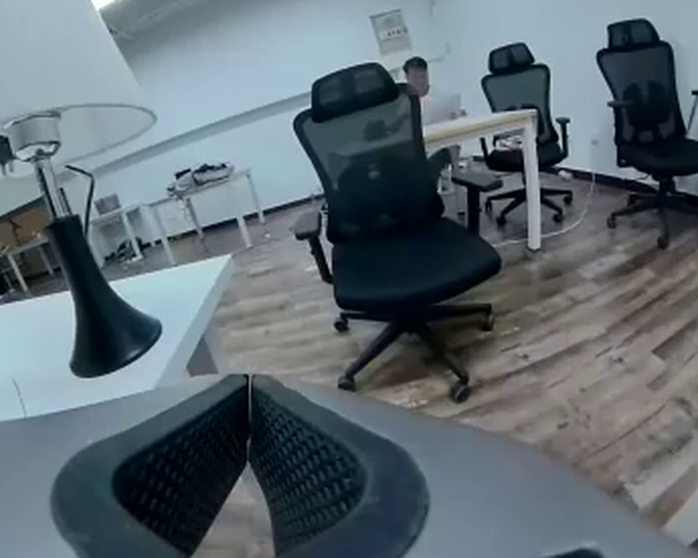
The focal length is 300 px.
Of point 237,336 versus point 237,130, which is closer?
point 237,336

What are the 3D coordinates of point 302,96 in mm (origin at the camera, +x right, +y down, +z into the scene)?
(-498, -2368, 3534)

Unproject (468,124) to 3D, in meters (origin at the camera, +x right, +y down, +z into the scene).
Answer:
(0.614, -0.717, 1.406)

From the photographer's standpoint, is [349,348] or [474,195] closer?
[474,195]

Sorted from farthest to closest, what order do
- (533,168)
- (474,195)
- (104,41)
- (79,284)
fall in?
(533,168)
(474,195)
(79,284)
(104,41)

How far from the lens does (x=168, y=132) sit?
3.37 metres

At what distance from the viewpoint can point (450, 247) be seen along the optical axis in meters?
1.05

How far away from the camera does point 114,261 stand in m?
3.68

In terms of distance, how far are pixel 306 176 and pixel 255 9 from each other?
2390 millimetres

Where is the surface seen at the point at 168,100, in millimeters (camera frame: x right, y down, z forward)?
(-2324, -2419, 3174)

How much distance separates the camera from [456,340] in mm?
1319

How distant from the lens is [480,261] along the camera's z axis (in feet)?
3.06

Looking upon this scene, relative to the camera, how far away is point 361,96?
1.11m

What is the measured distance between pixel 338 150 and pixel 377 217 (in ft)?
1.04

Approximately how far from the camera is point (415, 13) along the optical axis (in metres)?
3.28

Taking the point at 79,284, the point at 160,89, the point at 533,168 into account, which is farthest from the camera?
the point at 160,89

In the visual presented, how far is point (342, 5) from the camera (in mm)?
3085

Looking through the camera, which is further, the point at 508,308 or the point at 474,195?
the point at 508,308

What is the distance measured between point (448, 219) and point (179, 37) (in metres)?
4.17

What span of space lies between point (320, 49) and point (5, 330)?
4266mm

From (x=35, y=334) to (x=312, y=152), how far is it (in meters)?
1.14

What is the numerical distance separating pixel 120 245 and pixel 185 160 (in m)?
1.76

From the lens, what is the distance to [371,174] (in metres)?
1.23
